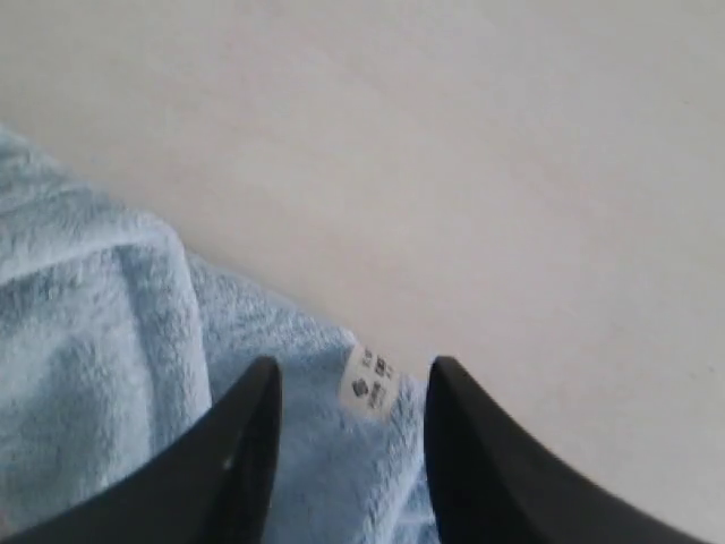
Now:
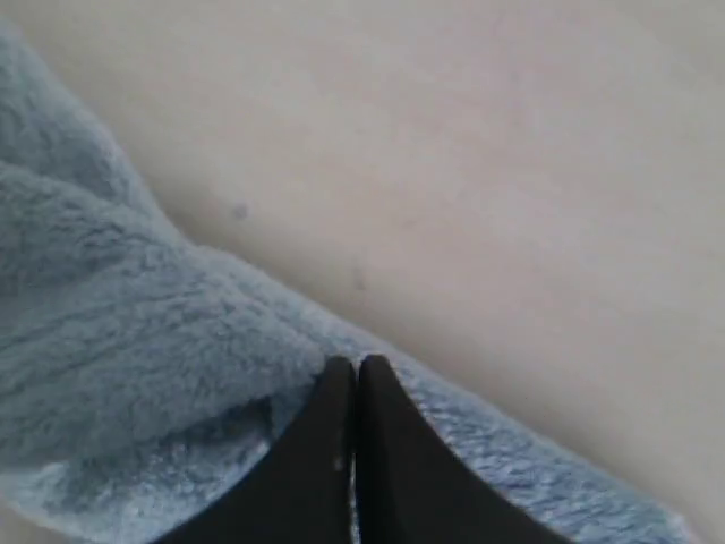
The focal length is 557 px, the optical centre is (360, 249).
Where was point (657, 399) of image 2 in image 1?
[355, 284]
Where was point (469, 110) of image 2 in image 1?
[222, 110]
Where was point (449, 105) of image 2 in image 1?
[208, 107]
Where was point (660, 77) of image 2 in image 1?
[340, 91]
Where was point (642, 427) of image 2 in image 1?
[348, 303]
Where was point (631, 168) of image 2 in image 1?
[327, 145]
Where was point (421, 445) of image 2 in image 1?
on the gripper
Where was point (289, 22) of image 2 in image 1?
[90, 51]
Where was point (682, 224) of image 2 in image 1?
[360, 178]
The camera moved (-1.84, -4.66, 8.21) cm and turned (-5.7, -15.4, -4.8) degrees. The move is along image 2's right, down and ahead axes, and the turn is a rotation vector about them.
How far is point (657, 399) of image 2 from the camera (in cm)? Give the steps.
Match in image 1: (355, 284)
Lens distortion: small
Without the rotation = (355, 284) rotated by (5.7, 15.4, 4.8) degrees = (507, 234)
Disparity in y = 234 - 399 = -165 px
Pixels from centre = 234 - 249 = -15 px
Depth = (focal length × move down - pixels from centre × move ahead) / disparity = (557 × (-4.66) - (-15) × 8.21) / (-165) = (-2595.62 - (-123.15)) / (-165) = -2472.47 / (-165) = 15.0 cm
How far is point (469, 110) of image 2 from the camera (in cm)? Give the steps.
Match in image 1: (222, 110)
Lens distortion: small
Without the rotation = (222, 110) rotated by (5.7, 15.4, 4.8) degrees = (387, 49)
Disparity in x = 387 - 469 = -82 px
Pixels from centre = 387 - 360 = 27 px
Depth = (focal length × move right - pixels from centre × move ahead) / disparity = (557 × (-1.84) - 27 × 8.21) / (-82) = (-1024.88 - 221.67) / (-82) = -1246.55 / (-82) = 15.2 cm
